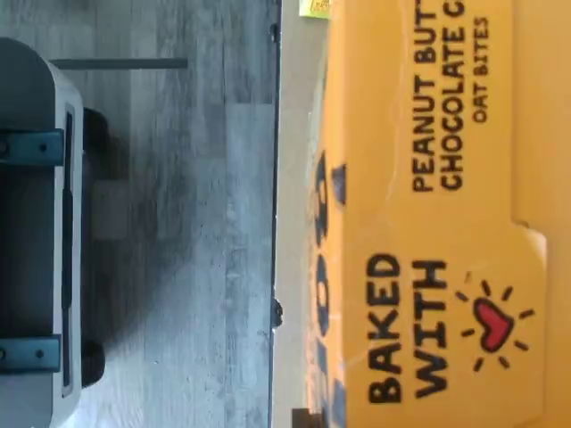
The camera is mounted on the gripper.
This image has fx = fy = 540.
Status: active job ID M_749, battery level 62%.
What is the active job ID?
The active job ID is M_749.
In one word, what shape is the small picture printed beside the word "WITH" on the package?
Heart
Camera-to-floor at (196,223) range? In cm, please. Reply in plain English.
In camera coordinates, the floor at (196,223) has a depth of 97.6 cm.
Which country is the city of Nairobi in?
Nairobi is in Kenya.
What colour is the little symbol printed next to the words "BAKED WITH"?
The symbol is red with a dark outline.
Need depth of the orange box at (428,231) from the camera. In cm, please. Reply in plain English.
Looking through the camera, the orange box at (428,231) is about 10.4 cm away.
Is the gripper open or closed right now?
I can't tell whether the gripper is open or closed, because its jaws aren't clearly visible in this photo.
